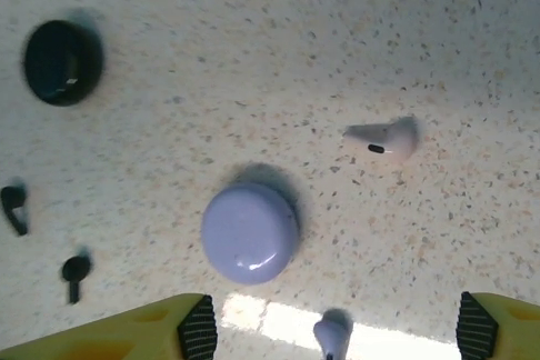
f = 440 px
Which way along the left-right axis of the frame is the hand from the closed black case at x=62, y=61? -> right
With the lilac case at x=250, y=232 as the goal, is the required motion of the closed black case at x=62, y=61 to the left or to the right in the image? -> right
Keeping the pale pink earbud at x=381, y=139 where it is, which way must the closed black case at x=62, y=61 be moved to reach it, right or left? -> right
Would reaching the lilac earbud at x=330, y=340 require the gripper fingertips to move farther than 9 inches in a straight line? Return a boolean. -> False
